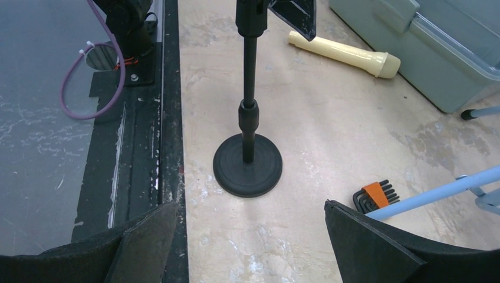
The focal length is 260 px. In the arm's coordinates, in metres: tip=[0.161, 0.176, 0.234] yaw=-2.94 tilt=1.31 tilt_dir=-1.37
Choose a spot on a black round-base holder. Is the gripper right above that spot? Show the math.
Black round-base holder: pixel (247, 180)
Going straight down, the gripper lands at: (245, 264)
Error right in the image: about 0.001 m
Error up in the image: about 0.115 m
Image right, in the arm's axes = (cos(yaw), sin(yaw)) = (cos(-2.94), sin(-2.94)) = (-0.980, -0.200)
Image up, in the arm's axes = (-sin(yaw), cos(yaw)) = (0.200, -0.980)
Move = error right * image right + error up * image up = 0.001 * (-0.980, -0.200) + 0.115 * (0.200, -0.980) = (0.022, -0.113) m
New position = tip + move = (0.161, 0.176) + (0.022, -0.113) = (0.183, 0.063) m
Distance to move = sqrt(0.022^2 + (-0.113)^2) = 0.115 m
Lined up (within 0.02 m)? 0.115 >= 0.02, so no
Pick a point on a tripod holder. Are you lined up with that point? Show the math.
Tripod holder: pixel (247, 158)
Going straight down, the gripper lands at: (245, 264)
Error right in the image: about 0.000 m
Error up in the image: about 0.142 m
Image right, in the arm's axes = (cos(yaw), sin(yaw)) = (cos(-2.94), sin(-2.94)) = (-0.980, -0.200)
Image up, in the arm's axes = (-sin(yaw), cos(yaw)) = (0.200, -0.980)
Move = error right * image right + error up * image up = 0.000 * (-0.980, -0.200) + 0.142 * (0.200, -0.980) = (0.028, -0.139) m
New position = tip + move = (0.161, 0.176) + (0.028, -0.139) = (0.189, 0.037) m
Distance to move = sqrt(0.028^2 + (-0.139)^2) = 0.142 m
Lined up (within 0.02 m)? 0.142 >= 0.02, so no
